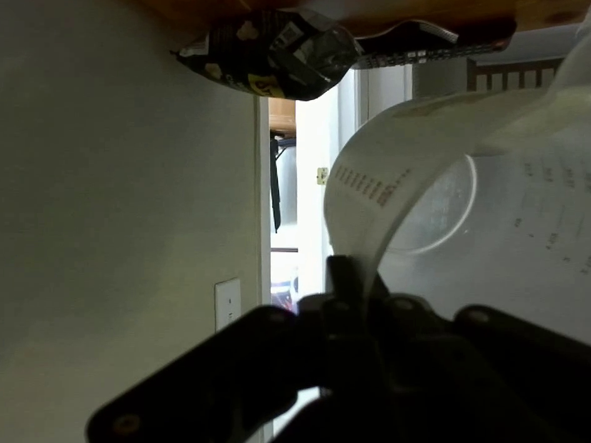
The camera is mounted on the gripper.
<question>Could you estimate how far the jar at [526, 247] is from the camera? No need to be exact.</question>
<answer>23 cm</answer>
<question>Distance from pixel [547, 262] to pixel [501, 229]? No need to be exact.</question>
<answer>3 cm</answer>
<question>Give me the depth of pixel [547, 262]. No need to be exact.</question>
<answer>22 cm</answer>
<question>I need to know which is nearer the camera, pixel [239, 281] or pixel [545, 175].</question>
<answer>pixel [545, 175]</answer>
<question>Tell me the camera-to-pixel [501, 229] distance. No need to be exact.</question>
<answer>24 cm</answer>
